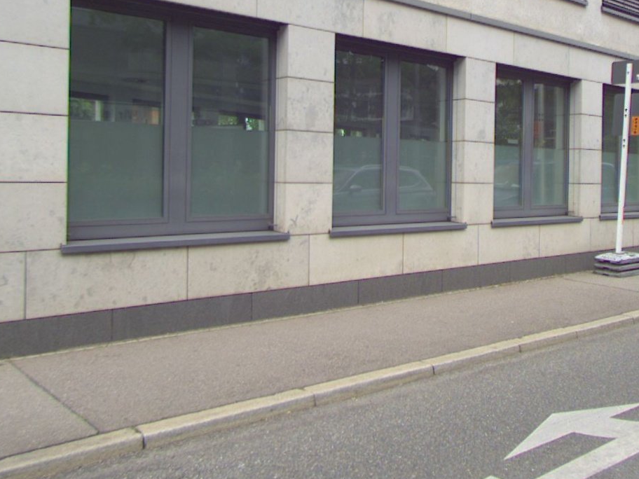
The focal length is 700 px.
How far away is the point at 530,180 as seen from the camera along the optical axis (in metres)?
9.63

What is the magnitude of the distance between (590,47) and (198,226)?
678 centimetres

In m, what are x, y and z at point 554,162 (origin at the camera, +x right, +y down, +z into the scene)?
(3.44, -1.09, 10.02)

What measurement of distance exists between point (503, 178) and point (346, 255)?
3.03 metres

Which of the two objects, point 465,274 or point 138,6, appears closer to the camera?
point 138,6

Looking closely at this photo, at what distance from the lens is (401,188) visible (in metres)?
8.01

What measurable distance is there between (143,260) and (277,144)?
178 cm

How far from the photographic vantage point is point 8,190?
521cm

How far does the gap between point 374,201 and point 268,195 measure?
142 centimetres

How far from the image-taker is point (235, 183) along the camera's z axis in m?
6.65

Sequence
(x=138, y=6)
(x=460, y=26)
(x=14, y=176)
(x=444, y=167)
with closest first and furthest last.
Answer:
(x=14, y=176)
(x=138, y=6)
(x=460, y=26)
(x=444, y=167)

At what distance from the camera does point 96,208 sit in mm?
5816

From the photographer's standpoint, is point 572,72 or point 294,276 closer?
point 294,276

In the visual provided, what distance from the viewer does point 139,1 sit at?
5.86 metres

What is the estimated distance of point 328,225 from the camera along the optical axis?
7.13 m

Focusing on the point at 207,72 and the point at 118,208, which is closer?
the point at 118,208

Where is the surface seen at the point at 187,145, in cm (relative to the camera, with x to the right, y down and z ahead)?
(-119, -82, 628)

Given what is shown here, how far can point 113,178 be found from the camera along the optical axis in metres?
5.92

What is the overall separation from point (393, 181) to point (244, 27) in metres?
2.48

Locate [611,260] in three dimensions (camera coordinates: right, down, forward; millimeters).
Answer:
(4223, 289, 9995)

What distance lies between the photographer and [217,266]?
6.36 m

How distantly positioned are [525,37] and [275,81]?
4025 millimetres

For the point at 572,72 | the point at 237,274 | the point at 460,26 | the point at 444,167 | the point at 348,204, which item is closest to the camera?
the point at 237,274
